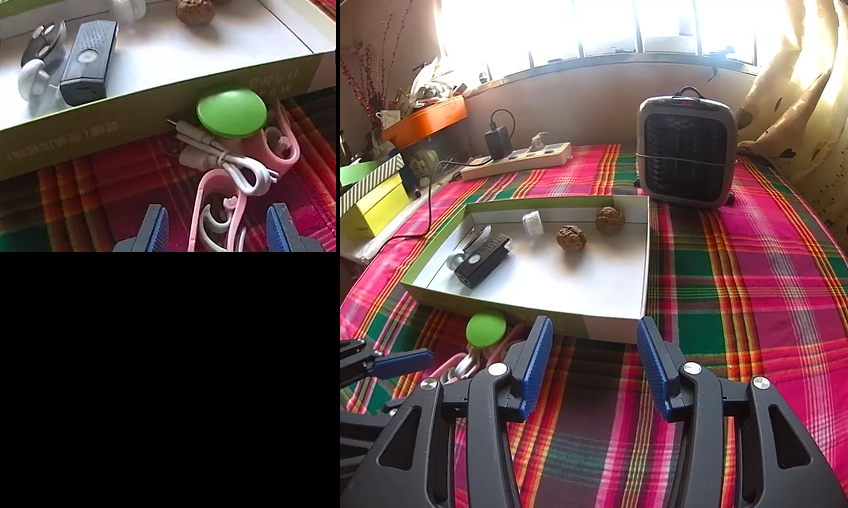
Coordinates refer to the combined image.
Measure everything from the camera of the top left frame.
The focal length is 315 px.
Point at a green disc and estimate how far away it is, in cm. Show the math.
Position in the image: (232, 113)
Endpoints: (199, 121), (267, 107)
Size in the image = √((267 − 199)² + (121 − 107)²) = 69 px
True size ≈ 3.3 cm
Distance = focal length × true size / size in the image = 315 × 3.3 / 69 = 15.1 cm
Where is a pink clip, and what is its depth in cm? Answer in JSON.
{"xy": [197, 220], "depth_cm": 12.5}
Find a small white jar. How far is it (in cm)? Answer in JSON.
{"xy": [128, 4], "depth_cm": 21.3}
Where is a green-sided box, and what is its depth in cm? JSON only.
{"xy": [130, 113], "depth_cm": 14.4}
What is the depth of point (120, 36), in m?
0.219
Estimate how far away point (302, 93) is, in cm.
19.7
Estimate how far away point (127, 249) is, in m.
0.087
